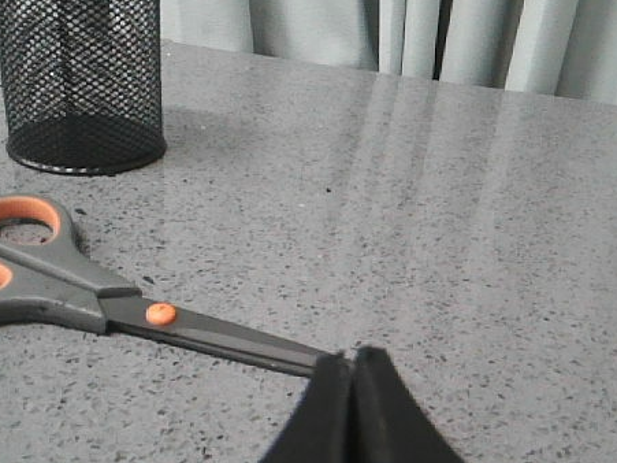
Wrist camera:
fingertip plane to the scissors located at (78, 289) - 4.8 in
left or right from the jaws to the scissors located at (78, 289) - left
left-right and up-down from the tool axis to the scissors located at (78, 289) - 3.9 in to the left / 1.5 in down
